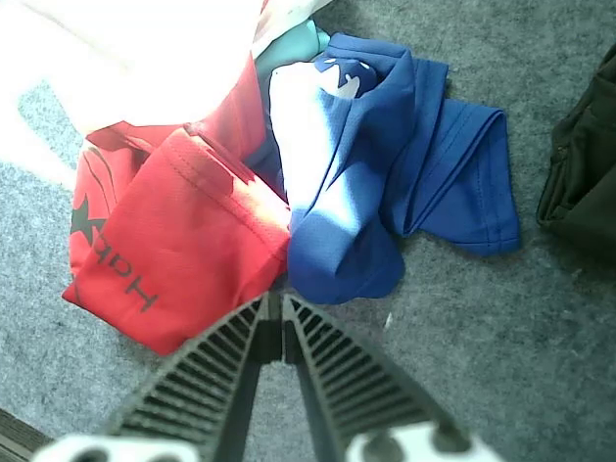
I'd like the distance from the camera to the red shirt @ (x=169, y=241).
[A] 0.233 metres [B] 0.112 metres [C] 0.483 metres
A
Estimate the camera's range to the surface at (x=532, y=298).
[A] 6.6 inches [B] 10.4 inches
B
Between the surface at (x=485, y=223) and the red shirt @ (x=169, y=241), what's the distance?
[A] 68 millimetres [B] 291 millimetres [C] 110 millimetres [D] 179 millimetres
D
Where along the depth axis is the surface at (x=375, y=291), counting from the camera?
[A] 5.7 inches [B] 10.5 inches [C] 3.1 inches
B
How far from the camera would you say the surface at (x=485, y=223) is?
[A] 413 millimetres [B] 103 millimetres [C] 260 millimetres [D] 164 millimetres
C
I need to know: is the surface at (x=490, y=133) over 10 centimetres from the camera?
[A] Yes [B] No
A
